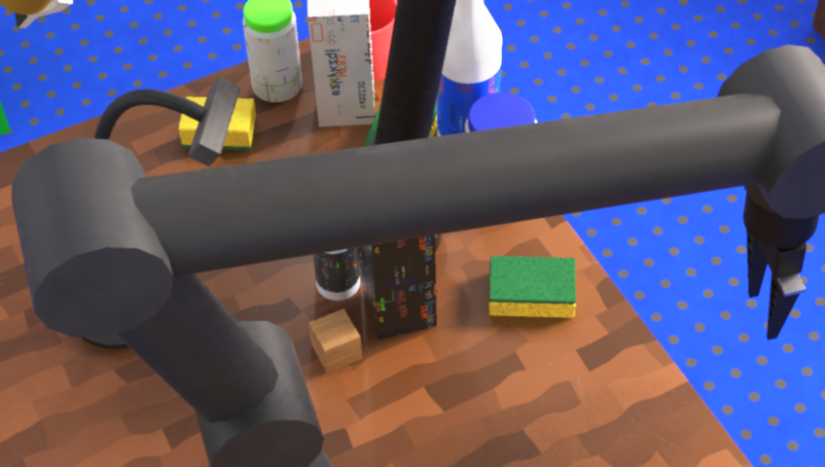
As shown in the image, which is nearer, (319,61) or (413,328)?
(413,328)

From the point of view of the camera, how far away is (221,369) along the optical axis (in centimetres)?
136.4

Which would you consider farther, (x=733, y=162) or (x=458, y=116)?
(x=458, y=116)

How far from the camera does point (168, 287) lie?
1224 millimetres

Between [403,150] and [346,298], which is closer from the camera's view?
[403,150]

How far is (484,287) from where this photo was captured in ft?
5.939

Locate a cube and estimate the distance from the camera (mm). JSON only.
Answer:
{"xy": [336, 341], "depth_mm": 1715}

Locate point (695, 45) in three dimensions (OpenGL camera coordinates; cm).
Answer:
(59.0, 39.3, -325.9)

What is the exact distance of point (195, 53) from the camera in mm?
3278

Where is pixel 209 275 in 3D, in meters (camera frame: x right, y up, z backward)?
(-0.238, -0.050, -1.830)

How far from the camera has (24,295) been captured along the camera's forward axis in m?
1.819

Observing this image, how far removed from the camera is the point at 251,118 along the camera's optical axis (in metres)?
1.946

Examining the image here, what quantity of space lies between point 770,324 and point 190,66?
6.211ft

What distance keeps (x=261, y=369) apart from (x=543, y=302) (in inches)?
17.55

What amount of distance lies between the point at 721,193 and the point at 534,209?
5.750 feet

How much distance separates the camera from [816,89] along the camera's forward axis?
138.6 centimetres

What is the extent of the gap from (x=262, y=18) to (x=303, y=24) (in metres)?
1.435

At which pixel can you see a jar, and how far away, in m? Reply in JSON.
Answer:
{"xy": [272, 49], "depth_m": 1.924}

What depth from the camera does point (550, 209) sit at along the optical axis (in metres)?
1.331
